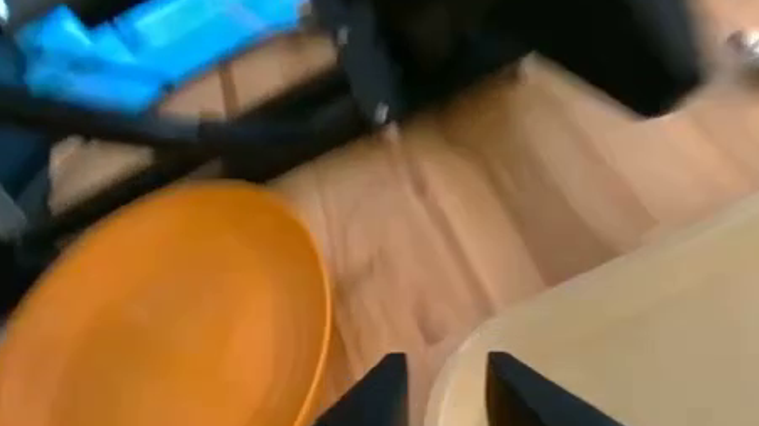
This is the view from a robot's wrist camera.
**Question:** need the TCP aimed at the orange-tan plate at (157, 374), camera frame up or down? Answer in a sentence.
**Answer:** To aim directly at the orange-tan plate at (157, 374), the end effector must shift, in its own camera frame, down.

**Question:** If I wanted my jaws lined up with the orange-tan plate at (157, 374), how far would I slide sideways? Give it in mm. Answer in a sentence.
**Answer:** The lateral shift required before the jaws line up with the orange-tan plate at (157, 374) is 170 millimeters left.

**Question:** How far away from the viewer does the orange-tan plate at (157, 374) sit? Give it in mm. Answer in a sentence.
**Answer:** The camera is separated from the orange-tan plate at (157, 374) by 355 millimeters.

